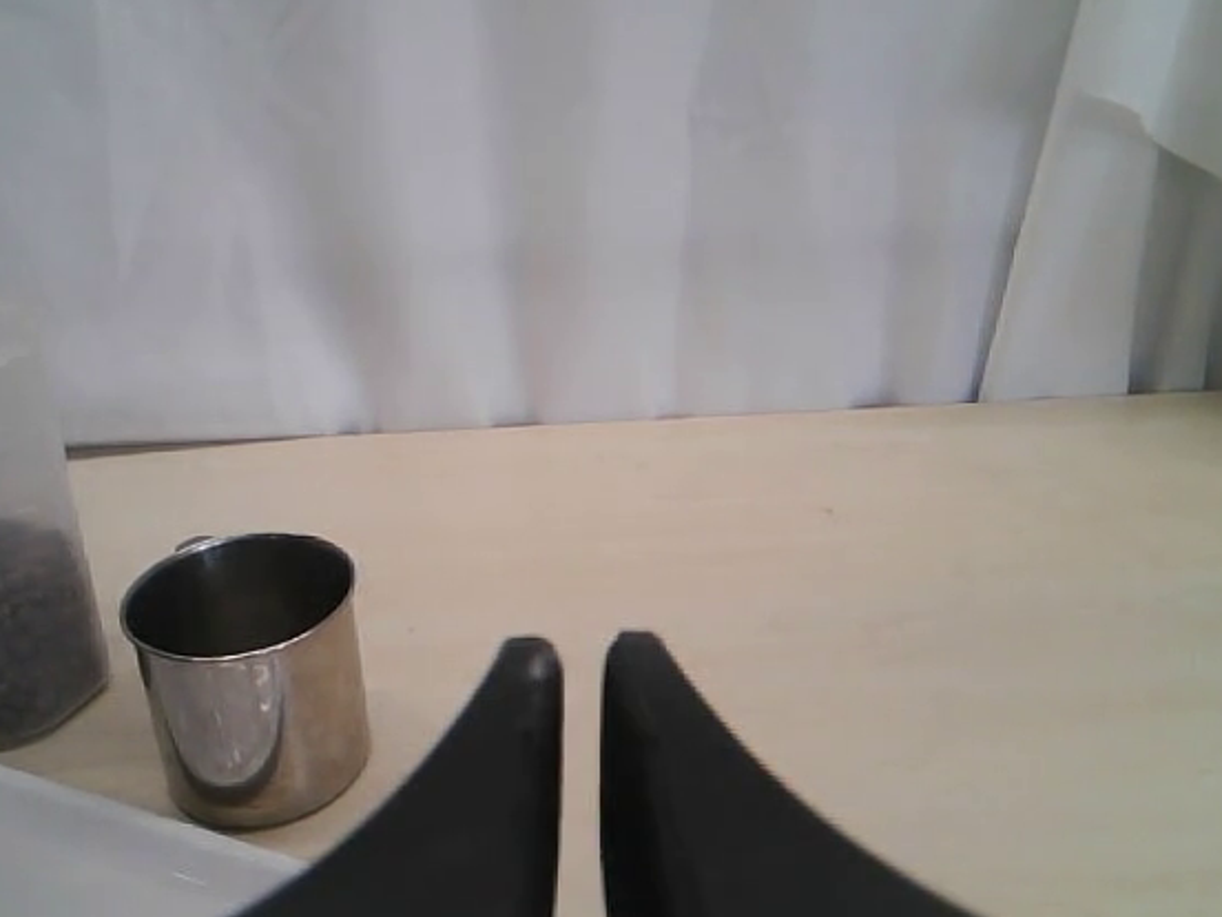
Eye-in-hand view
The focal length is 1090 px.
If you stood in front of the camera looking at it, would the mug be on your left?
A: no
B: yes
A
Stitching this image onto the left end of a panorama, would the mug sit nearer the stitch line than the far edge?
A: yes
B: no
B
